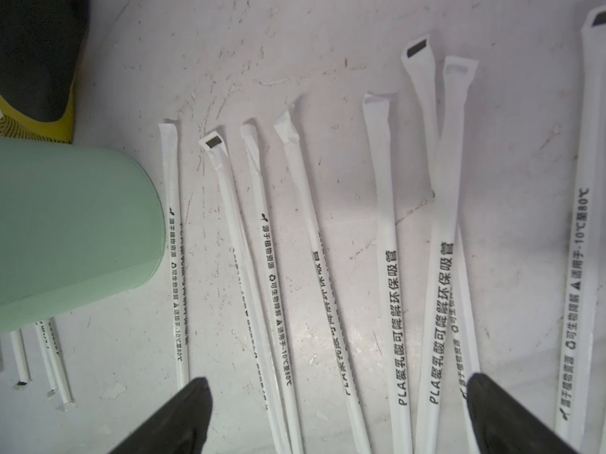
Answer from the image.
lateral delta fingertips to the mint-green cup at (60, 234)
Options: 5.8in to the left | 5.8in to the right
5.8in to the left

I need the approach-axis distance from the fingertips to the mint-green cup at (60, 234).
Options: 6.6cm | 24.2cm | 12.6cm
6.6cm

